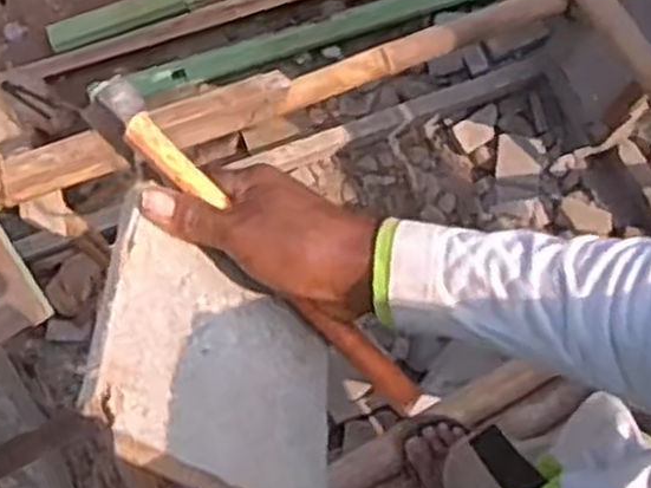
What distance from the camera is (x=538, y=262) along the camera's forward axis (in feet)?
1.498

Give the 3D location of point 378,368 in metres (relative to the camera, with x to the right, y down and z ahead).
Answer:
(0.030, 0.071, 0.534)

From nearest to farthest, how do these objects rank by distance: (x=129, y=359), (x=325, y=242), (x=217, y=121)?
(x=129, y=359) → (x=325, y=242) → (x=217, y=121)

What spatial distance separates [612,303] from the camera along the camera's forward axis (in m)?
0.435

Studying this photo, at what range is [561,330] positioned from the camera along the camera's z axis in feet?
1.478

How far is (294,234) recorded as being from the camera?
49.2 cm

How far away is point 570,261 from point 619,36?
1309mm

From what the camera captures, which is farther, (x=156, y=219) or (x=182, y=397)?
(x=156, y=219)

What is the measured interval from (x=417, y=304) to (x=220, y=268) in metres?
0.120

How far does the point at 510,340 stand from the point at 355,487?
0.110 meters

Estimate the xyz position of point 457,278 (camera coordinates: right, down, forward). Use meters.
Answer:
(0.067, 0.017, 0.467)

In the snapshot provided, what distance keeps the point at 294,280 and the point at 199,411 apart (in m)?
0.086

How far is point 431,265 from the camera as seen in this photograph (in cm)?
47.0

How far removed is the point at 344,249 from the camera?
491mm

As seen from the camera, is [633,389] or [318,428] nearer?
[633,389]

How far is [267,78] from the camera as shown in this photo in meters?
1.578

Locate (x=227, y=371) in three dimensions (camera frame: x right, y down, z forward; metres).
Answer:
(-0.052, 0.067, 0.485)

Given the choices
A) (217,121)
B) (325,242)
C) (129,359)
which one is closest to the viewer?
(129,359)

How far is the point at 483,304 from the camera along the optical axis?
0.463m

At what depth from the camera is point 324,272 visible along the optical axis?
493 millimetres

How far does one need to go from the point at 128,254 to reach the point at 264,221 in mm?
74

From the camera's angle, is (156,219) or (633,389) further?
(156,219)

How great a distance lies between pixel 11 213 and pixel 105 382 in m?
1.327
